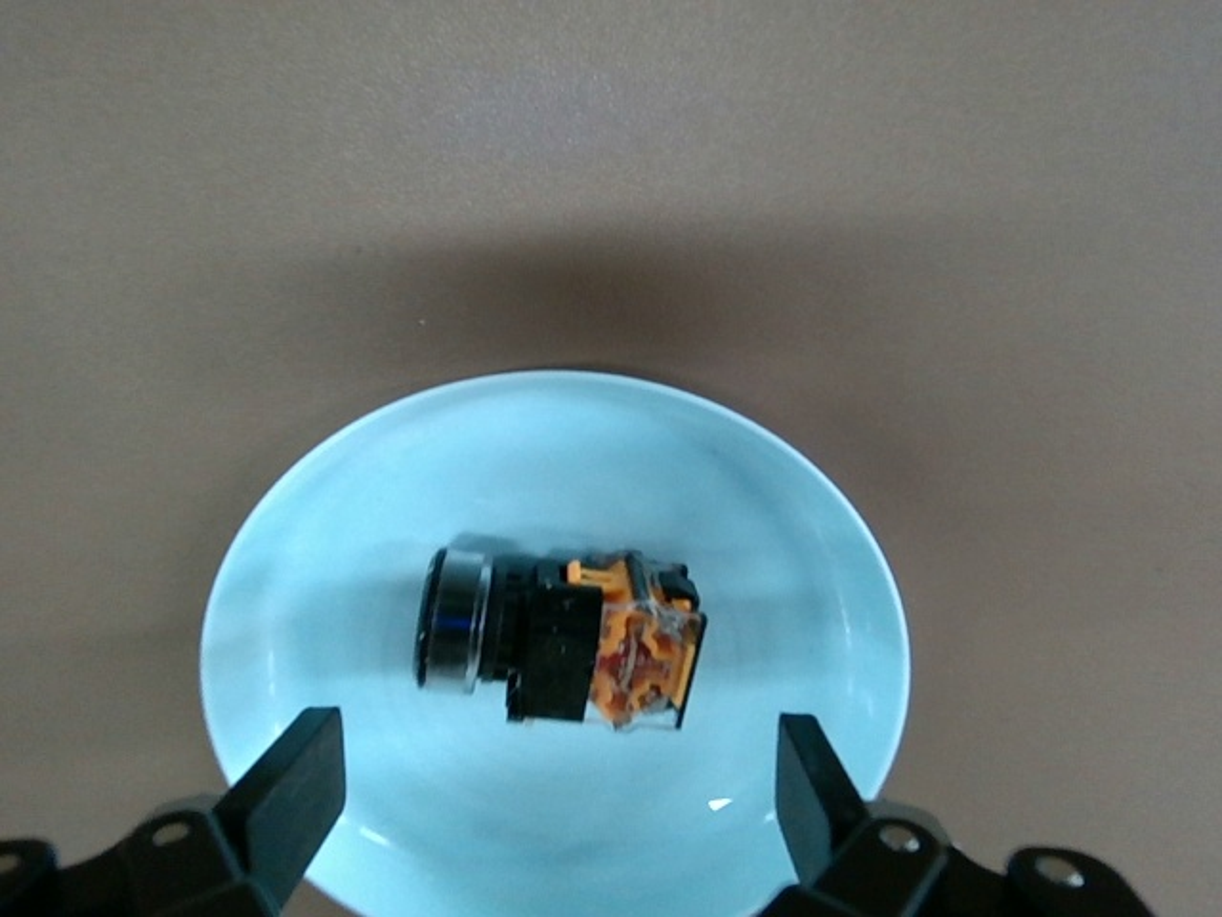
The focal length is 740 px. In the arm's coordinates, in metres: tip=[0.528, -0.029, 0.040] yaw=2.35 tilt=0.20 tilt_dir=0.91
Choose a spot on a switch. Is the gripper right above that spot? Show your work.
Switch: at (558, 646)
Where the gripper would land: (568, 684)
Offset right in the image: about -0.002 m
Offset up in the image: about 0.009 m
Image right, in the arm's axes = (cos(yaw), sin(yaw)) = (cos(2.35), sin(2.35)) = (-0.703, 0.711)
Image up, in the arm's axes = (-sin(yaw), cos(yaw)) = (-0.711, -0.703)
Move = offset right * image right + offset up * image up = -0.002 * (-0.703, 0.711) + 0.009 * (-0.711, -0.703) = (-0.005, -0.008) m
Target = tip + move = (0.528, -0.029) + (-0.005, -0.008) = (0.523, -0.037) m
Distance to move = sqrt((-0.005)^2 + (-0.008)^2) = 0.009 m
Lined up (within 0.02 m)? 0.009 < 0.02, so yes
